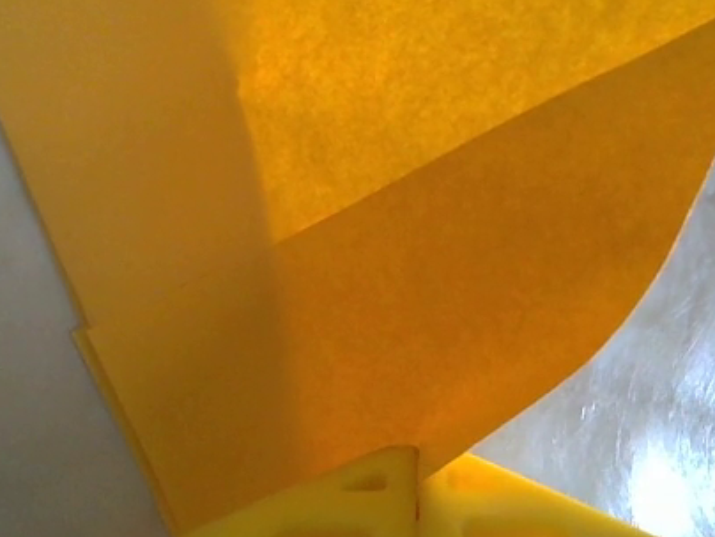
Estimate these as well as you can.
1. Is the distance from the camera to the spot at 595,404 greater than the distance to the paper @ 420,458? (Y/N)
Y.
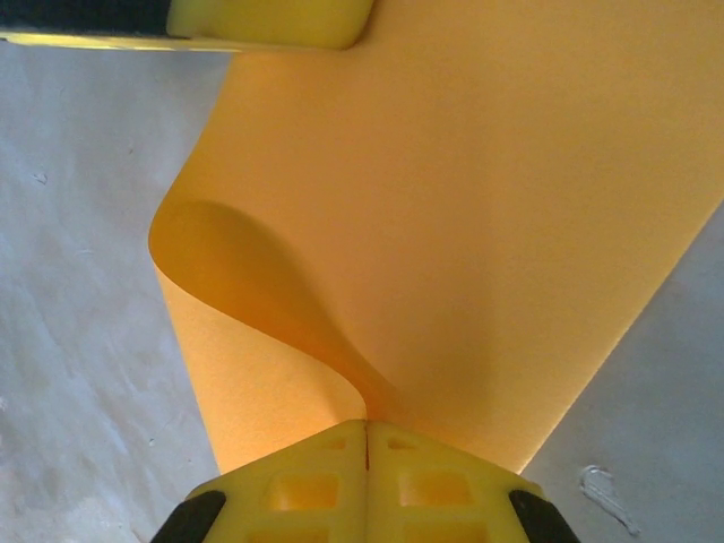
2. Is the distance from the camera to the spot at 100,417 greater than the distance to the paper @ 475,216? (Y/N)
Y.
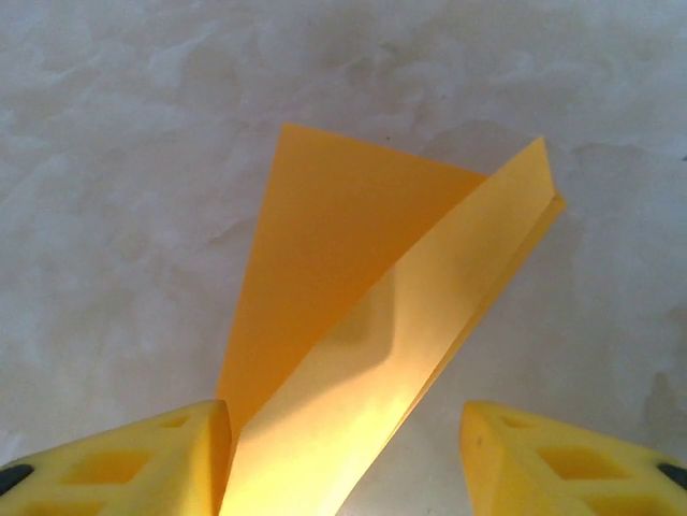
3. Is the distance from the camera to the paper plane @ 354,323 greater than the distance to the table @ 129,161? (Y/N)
N.
